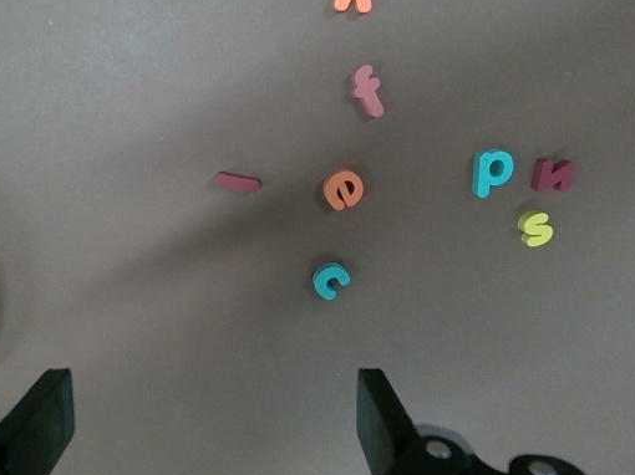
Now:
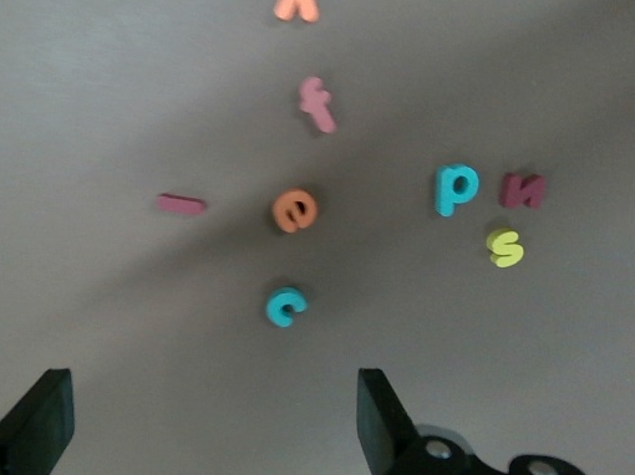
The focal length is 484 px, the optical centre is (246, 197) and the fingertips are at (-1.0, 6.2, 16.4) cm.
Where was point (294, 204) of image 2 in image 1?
[343, 183]
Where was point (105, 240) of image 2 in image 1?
[165, 216]
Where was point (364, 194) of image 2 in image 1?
[407, 175]
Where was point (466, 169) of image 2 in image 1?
[502, 154]
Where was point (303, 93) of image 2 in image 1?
[355, 80]
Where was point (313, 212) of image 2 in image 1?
[360, 191]
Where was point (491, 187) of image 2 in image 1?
[524, 170]
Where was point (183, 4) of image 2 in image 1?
out of view
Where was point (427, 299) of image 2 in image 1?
[461, 276]
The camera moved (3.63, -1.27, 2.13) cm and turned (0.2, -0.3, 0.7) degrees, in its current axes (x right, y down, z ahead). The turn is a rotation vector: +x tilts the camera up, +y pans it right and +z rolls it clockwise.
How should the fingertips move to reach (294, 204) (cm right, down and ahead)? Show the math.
In image 1: (343, 183)
Lens distortion: small
With the camera's turn undone = (343, 183) rotated by (-0.2, 0.3, -0.7) degrees = (345, 183)
Disparity in x = 345 − 294 = 51 px
Pixels from centre = 345 − 246 = 99 px
Depth = (focal length × move right − pixels from centre × move ahead) / disparity = (484 × 3.63 − 99 × 2.13) / 51 = (1756.92 − 210.87) / 51 = 1546.05 / 51 = 30.3 cm
Right of the camera = (x − centre x) × depth / focal length = (294 − 246) × 30.3 / 484 = 3.0 cm
Down from the camera = (y − centre y) × depth / focal length = (204 − 197) × 30.3 / 484 = 0.4 cm
From the fingertips = (right, down, depth) − fingertips = (3.0, 0.4, 30.3) − (-1.0, 6.2, 16.4) = (4.0, -5.8, 13.9) cm
Between the fingers? no
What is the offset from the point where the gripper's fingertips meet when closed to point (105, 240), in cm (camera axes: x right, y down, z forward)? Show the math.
In image 1: (165, 216)
Lens distortion: small
With the camera's turn undone = (165, 216) rotated by (-0.2, 0.3, -0.7) degrees = (168, 219)
Disparity in x = 168 − 105 = 63 px
Pixels from centre = 168 − 246 = -78 px
Depth = (focal length × move right − pixels from centre × move ahead) / disparity = (484 × 3.63 − (-78) × 2.13) / 63 = (1756.92 − (-166.14)) / 63 = 1923.06 / 63 = 30.5 cm
Right of the camera = (x − centre x) × depth / focal length = (105 − 246) × 30.5 / 484 = -8.9 cm
Down from the camera = (y − centre y) × depth / focal length = (240 − 197) × 30.5 / 484 = 2.7 cm
From the fingertips = (right, down, depth) − fingertips = (-8.9, 2.7, 30.5) − (-1.0, 6.2, 16.4) = (-7.9, -3.5, 14.1) cm
Between the fingers? no
